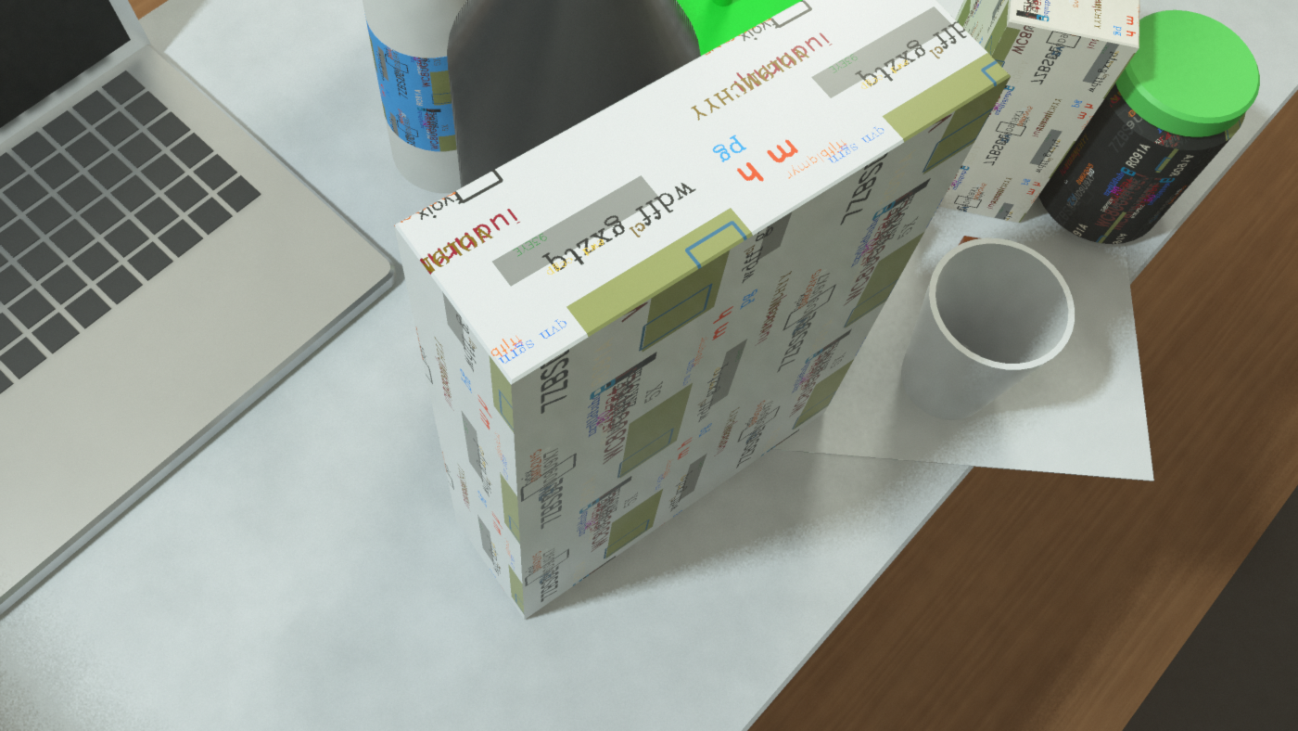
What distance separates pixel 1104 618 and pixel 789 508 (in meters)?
0.874

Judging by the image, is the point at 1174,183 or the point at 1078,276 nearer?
the point at 1174,183

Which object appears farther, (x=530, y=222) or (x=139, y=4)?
(x=139, y=4)

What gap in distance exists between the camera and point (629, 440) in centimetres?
43.7

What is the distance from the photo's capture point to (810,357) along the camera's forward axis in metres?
0.511

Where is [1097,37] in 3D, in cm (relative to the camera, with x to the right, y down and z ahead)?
(20.1, -14.7, 54.9)

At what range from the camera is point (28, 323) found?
1.972 feet

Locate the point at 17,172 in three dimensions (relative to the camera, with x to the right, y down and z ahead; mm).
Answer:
(-329, -101, 635)

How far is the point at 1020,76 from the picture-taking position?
1.902 feet

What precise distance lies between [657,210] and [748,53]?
6.4 centimetres

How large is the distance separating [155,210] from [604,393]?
0.363 m

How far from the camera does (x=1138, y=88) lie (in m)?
0.586

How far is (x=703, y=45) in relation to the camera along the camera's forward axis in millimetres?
698

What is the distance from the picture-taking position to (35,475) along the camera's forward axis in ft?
1.873

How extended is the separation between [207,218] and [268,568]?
0.188 m

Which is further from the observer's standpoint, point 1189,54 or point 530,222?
point 1189,54

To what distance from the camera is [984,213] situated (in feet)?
2.246
